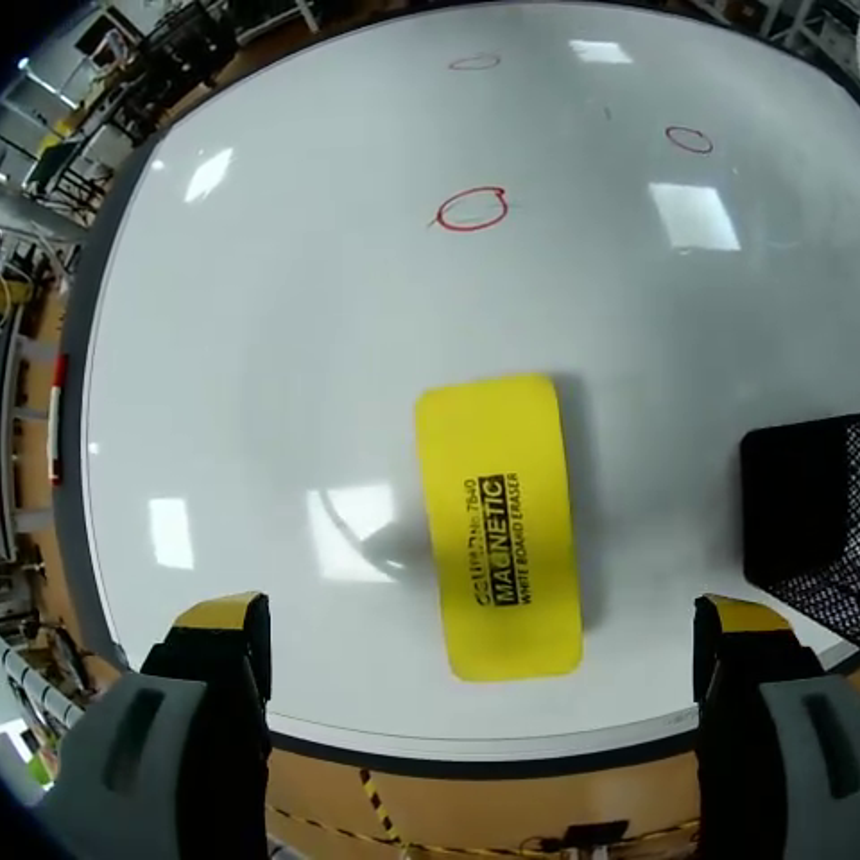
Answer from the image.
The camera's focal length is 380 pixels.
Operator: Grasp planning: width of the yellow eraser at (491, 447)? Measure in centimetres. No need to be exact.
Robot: About 5 cm
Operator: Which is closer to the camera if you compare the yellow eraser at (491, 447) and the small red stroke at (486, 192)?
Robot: The yellow eraser
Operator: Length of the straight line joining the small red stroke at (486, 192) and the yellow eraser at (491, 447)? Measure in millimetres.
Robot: About 129 mm
